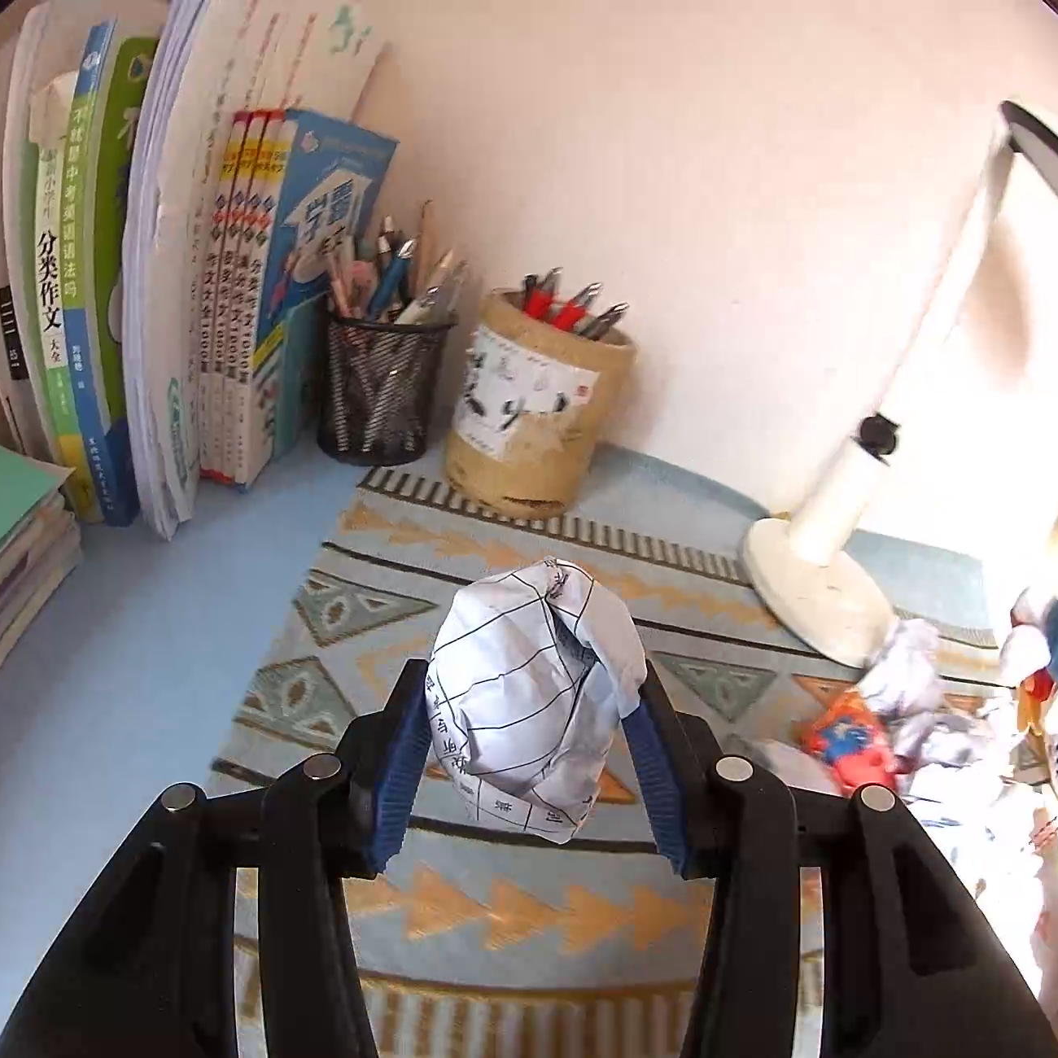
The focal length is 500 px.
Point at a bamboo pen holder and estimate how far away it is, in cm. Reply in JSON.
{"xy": [531, 422], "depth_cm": 27.7}
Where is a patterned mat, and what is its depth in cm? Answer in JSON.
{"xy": [385, 603], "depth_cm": 23.1}
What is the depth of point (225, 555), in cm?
22.1
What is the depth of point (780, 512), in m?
0.43
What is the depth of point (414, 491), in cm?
30.8
